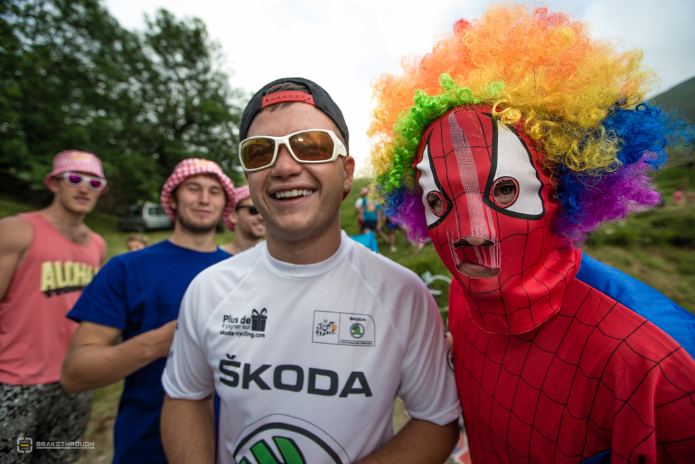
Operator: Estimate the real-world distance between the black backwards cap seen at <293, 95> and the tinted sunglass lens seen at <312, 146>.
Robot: 0.102 m
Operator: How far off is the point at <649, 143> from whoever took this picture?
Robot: 0.510 m
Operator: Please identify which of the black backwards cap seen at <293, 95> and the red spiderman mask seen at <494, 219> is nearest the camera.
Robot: the red spiderman mask
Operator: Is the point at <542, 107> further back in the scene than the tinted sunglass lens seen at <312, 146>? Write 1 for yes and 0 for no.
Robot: 0
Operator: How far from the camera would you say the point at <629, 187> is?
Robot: 0.533 m
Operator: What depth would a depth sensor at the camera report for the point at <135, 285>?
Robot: 0.821 m
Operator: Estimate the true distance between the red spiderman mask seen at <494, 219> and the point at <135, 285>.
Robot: 0.749 m
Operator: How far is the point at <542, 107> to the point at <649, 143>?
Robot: 0.146 m
